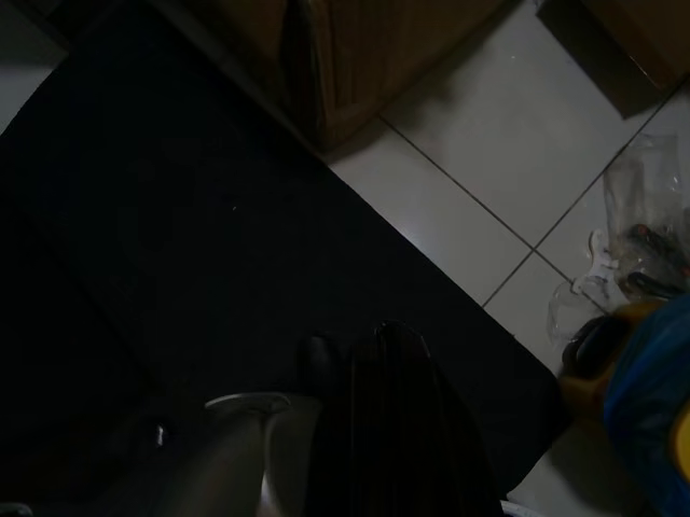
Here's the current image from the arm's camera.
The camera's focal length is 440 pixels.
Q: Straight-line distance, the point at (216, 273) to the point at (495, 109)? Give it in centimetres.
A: roughly 50.1 cm
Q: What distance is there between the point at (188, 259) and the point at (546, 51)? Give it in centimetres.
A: roughly 64.6 cm
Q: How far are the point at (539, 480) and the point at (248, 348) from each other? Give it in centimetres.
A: roughly 47.0 cm
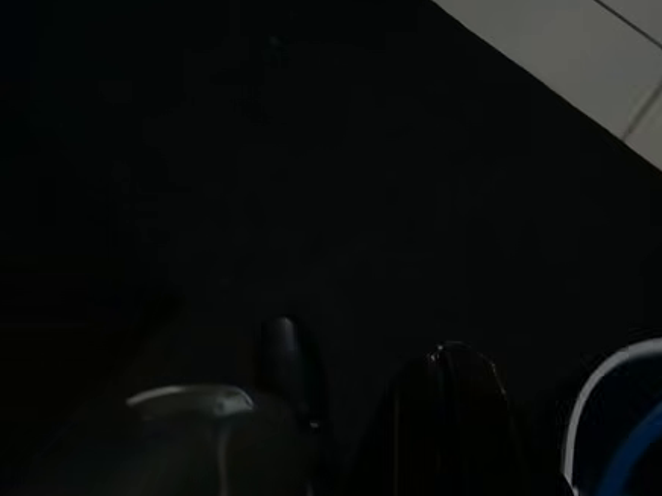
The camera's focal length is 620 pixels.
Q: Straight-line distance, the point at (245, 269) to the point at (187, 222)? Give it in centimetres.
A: roughly 8.1 cm
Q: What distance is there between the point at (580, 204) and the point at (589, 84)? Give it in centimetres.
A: roughly 13.7 cm
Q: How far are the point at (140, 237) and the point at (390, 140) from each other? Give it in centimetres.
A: roughly 29.0 cm
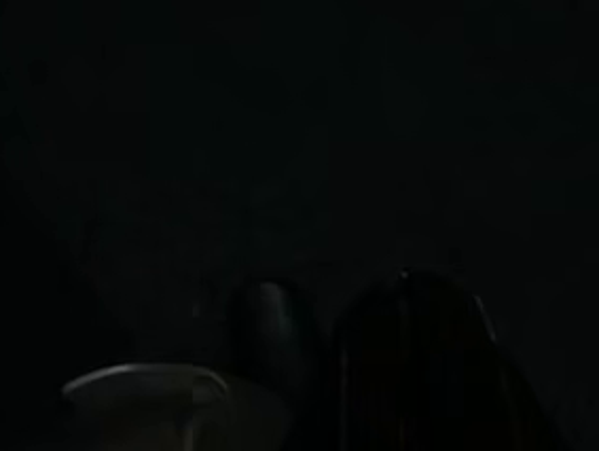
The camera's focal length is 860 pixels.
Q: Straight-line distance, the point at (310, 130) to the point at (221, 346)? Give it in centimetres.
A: roughly 17.2 cm
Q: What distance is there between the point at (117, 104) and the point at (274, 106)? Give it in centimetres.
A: roughly 11.8 cm
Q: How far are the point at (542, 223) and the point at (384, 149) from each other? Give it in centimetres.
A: roughly 13.0 cm
